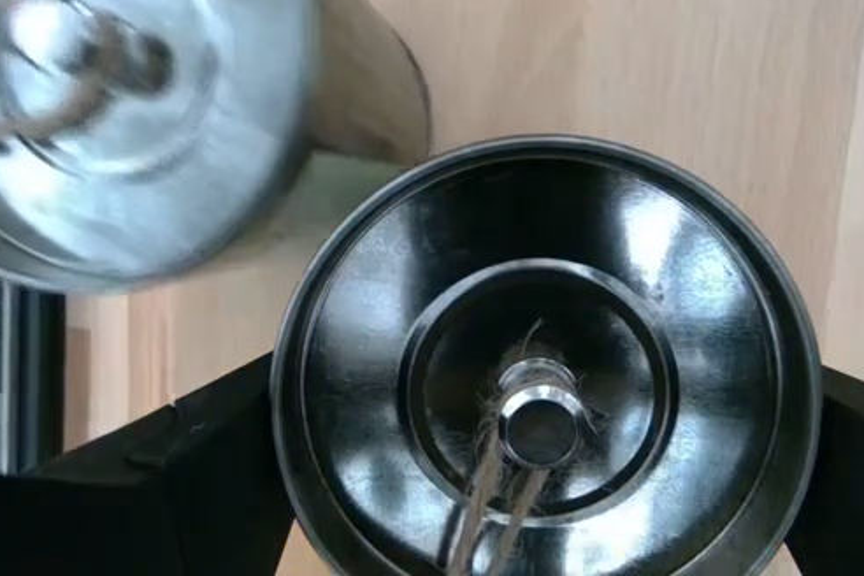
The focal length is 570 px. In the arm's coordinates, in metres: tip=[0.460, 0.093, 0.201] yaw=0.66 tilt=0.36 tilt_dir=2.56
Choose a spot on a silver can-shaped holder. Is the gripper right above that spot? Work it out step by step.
Silver can-shaped holder: pixel (545, 357)
Where the gripper would land: (527, 364)
Offset right in the image ≈ 0.004 m
Offset up in the image ≈ 0.006 m
Image right, in the arm's axes = (cos(yaw), sin(yaw)) = (cos(0.66), sin(0.66)) = (0.790, 0.613)
Image up, in the arm's axes = (-sin(yaw), cos(yaw)) = (-0.613, 0.790)
Move = offset right × image right + offset up × image up = 0.004 × (0.790, 0.613) + 0.006 × (-0.613, 0.790) = (-0.001, 0.007) m
Target = tip + move = (0.460, 0.093) + (-0.001, 0.007) = (0.459, 0.100) m
Distance to move = √((-0.001)² + 0.007²) = 0.007 m
Lined up (within 0.02 m)? 0.007 < 0.02, so yes
